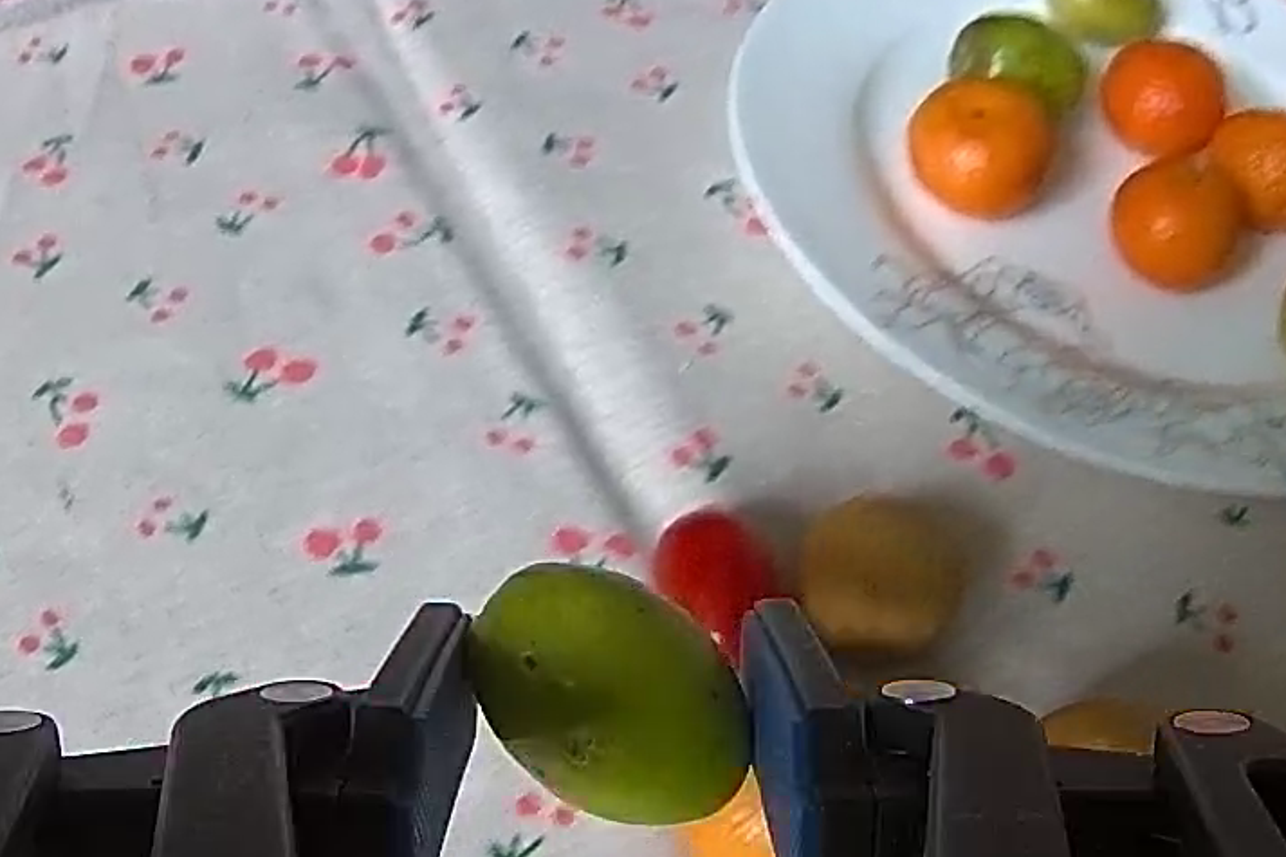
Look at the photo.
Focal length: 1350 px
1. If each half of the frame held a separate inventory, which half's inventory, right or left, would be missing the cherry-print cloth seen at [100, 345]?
right
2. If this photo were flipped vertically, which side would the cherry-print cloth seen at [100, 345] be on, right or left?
left
